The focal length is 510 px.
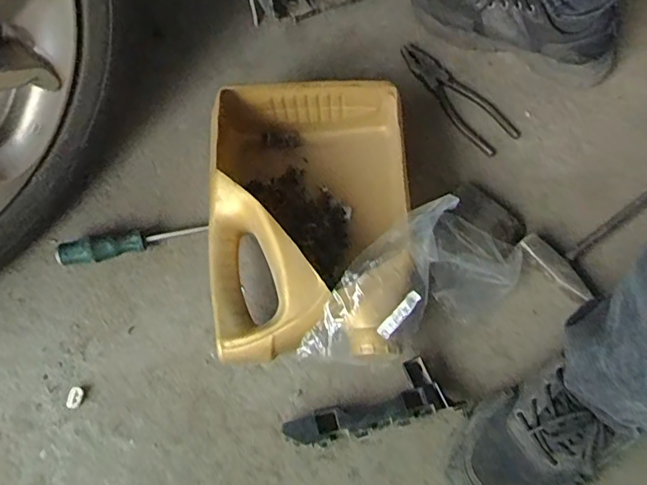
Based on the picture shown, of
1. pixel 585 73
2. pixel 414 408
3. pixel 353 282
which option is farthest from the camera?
pixel 585 73

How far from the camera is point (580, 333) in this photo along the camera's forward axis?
32.0 centimetres

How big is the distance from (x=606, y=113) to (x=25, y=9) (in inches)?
25.66

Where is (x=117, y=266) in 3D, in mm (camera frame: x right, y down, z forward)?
(-238, 28, 593)

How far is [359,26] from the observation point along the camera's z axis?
2.317 feet

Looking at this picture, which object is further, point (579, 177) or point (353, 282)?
point (579, 177)

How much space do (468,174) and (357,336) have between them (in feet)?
0.814

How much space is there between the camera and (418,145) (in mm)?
632

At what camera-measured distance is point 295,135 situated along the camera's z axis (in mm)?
635

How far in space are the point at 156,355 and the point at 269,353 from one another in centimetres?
15.1

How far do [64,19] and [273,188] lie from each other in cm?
26.7

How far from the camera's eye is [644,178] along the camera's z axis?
23.78 inches

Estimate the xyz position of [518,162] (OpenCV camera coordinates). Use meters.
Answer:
(0.235, -0.097, 0.619)

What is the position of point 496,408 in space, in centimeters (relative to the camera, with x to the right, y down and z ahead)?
(15.9, 15.3, 47.3)

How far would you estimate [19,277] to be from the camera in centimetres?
59.2

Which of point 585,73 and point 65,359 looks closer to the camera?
point 65,359

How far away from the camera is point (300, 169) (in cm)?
62.5

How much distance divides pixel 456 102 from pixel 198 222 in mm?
357

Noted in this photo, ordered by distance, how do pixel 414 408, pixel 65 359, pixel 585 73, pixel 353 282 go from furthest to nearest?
pixel 585 73
pixel 65 359
pixel 414 408
pixel 353 282

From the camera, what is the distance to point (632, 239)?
56.8 centimetres

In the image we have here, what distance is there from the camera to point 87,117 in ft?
1.797

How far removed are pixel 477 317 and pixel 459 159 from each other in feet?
0.637

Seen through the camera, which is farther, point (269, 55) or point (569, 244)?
point (269, 55)
